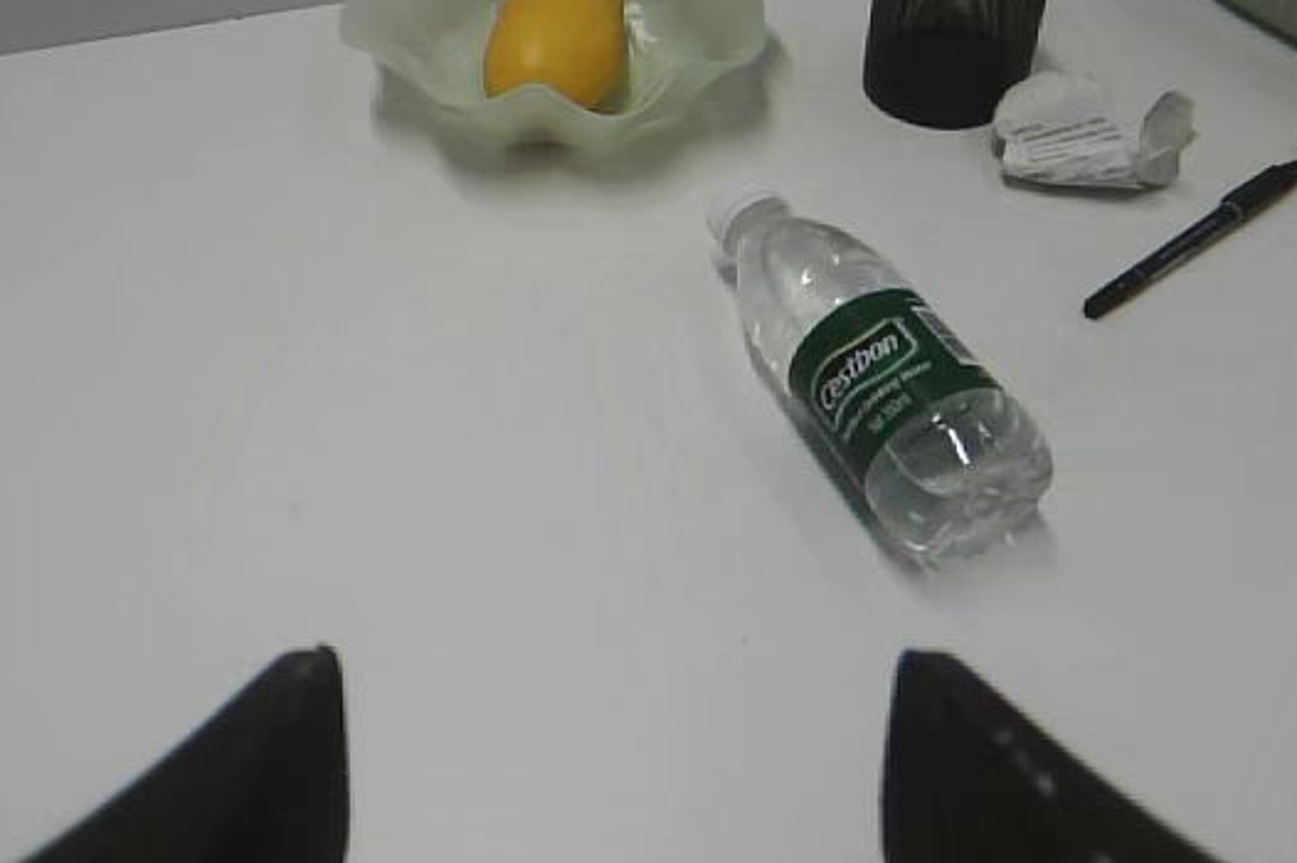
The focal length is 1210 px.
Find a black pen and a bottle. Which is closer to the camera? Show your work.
Black pen: pixel (1278, 178), depth: about 52.9 cm
Bottle: pixel (943, 454), depth: about 39.4 cm
Comparison: 39.4 < 52.9
Closer to the camera: bottle
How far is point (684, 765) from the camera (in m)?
0.374
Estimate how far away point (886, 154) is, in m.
0.570
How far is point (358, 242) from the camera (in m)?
0.547
